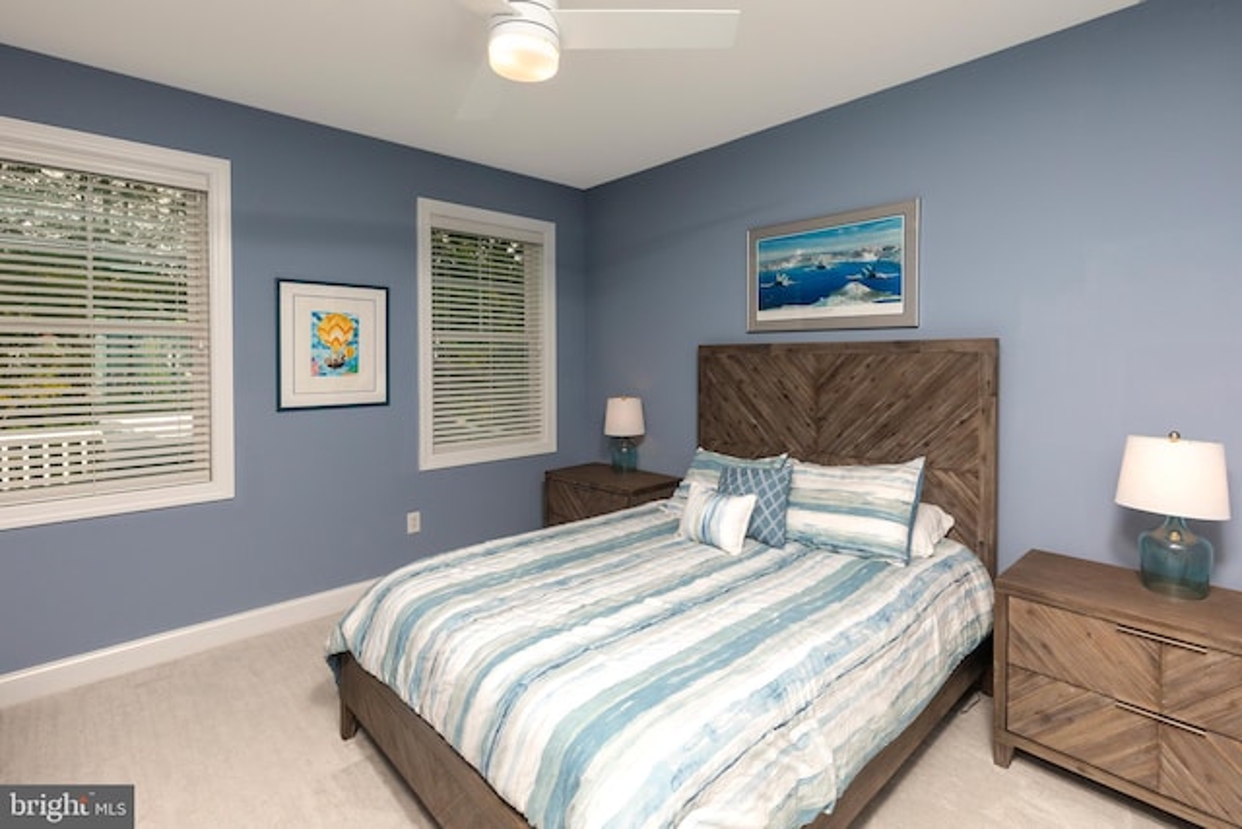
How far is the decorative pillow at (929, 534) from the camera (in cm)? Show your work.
Opposite edges: (925, 502), (925, 558)
Real size ≈ 23.6 cm
Size in the image = 558 - 502 = 56 px
Focal length ≈ 620 px
Depth = focal length * real size / size in the image = 620 * 23.6 / 56 = 261.3 cm
